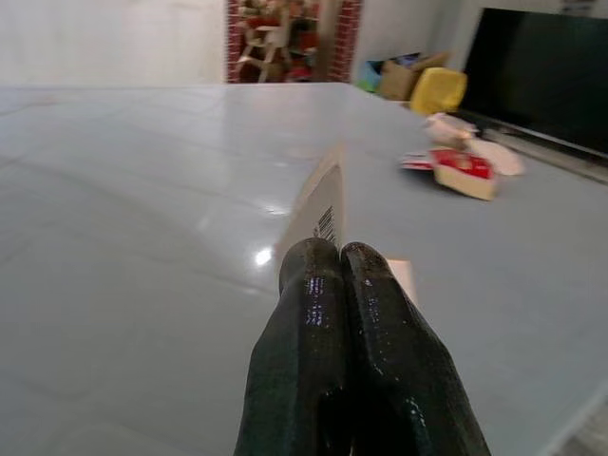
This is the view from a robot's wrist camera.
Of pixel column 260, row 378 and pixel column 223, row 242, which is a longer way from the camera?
pixel column 223, row 242
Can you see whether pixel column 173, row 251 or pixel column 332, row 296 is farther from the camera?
pixel column 173, row 251
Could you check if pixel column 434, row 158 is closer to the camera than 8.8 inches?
no
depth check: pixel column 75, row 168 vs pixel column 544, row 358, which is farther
pixel column 75, row 168
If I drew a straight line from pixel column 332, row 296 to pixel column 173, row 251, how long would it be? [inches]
about 10.1 inches
